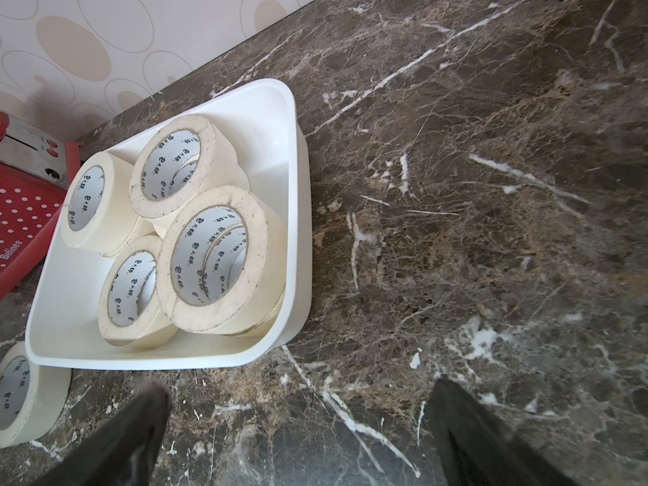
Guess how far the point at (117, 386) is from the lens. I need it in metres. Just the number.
0.309
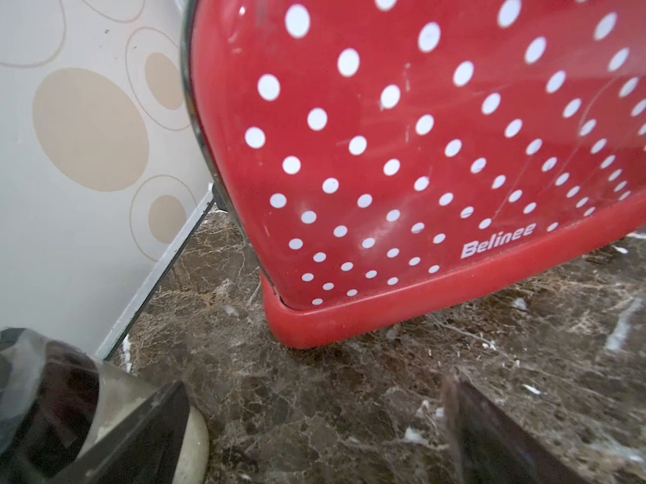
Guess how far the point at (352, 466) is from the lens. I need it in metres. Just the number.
0.144
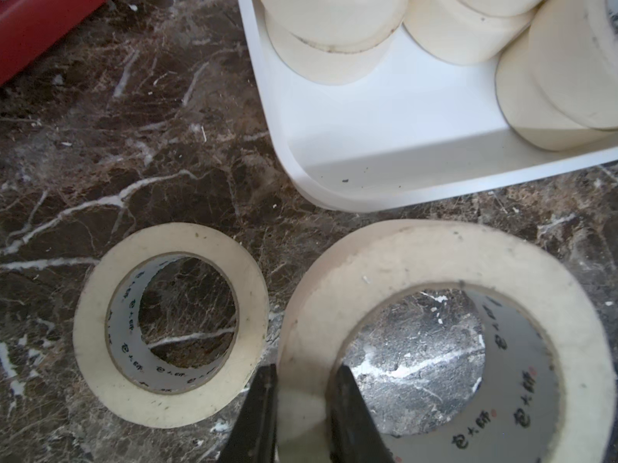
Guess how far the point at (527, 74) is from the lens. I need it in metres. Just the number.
0.217
